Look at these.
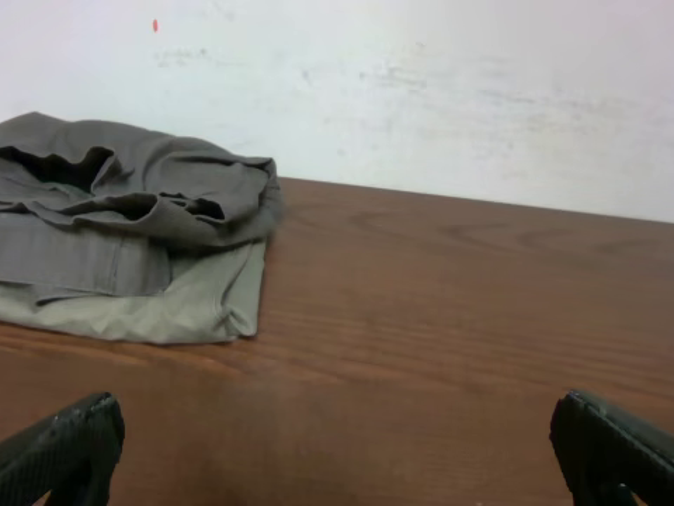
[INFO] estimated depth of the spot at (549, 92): 56.2 cm
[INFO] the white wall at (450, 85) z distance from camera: 55.8 cm
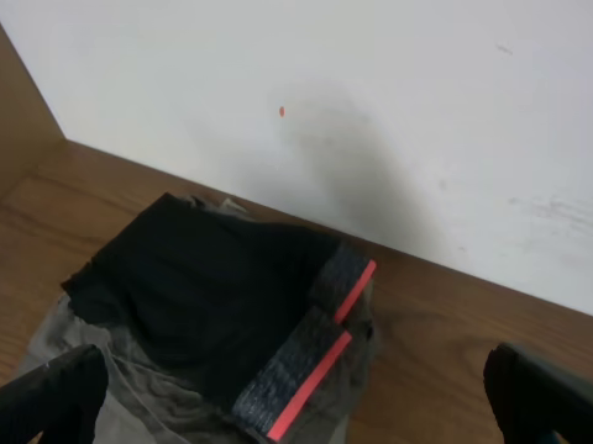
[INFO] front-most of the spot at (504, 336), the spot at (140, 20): the spot at (140, 20)
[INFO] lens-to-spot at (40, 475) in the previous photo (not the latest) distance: 7.0 cm
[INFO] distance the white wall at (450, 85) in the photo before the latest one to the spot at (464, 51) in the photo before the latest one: 4.0 cm
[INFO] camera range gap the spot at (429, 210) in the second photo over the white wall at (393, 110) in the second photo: 7.9 cm
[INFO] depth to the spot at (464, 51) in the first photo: 53.8 cm
